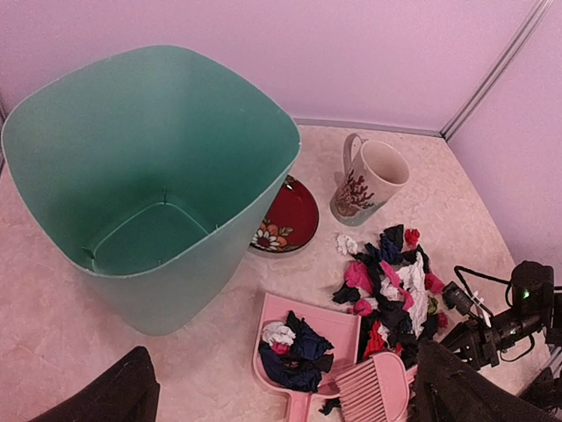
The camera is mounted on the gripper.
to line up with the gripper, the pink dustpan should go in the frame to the left.
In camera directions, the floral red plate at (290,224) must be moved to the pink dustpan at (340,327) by 69 millimetres right, 143 millimetres down and 90 millimetres back.
